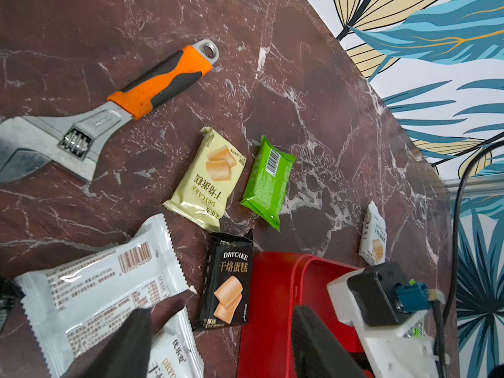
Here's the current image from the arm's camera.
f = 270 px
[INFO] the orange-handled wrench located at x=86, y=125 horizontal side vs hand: Left.
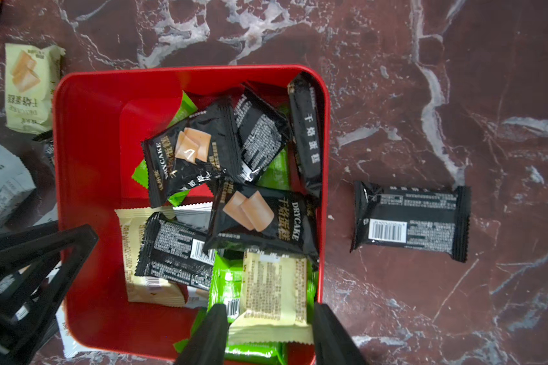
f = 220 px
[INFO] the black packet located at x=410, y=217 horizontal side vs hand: Right.
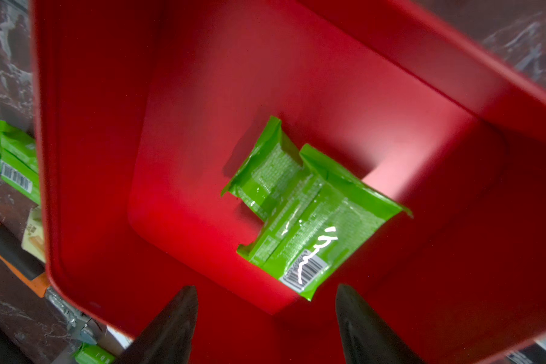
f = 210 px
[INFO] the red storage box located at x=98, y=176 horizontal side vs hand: Left.
